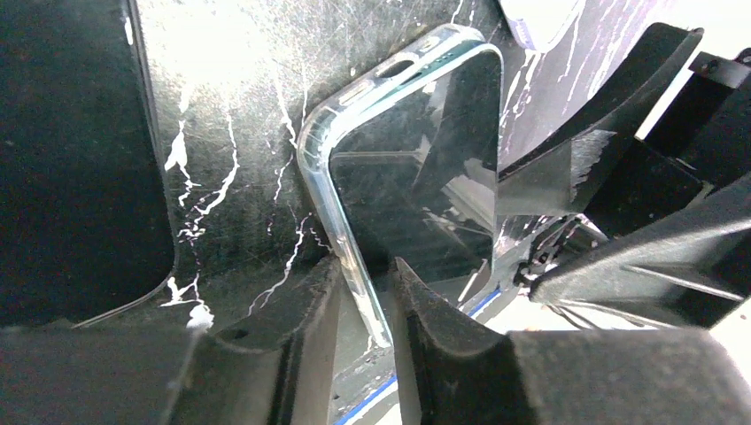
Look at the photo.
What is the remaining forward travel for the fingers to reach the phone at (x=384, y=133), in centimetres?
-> 0.6 cm.
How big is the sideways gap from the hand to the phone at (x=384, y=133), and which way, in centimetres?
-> Right 0.7 cm.
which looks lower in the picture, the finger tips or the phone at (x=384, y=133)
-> The finger tips.
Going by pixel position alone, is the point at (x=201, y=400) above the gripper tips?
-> No.
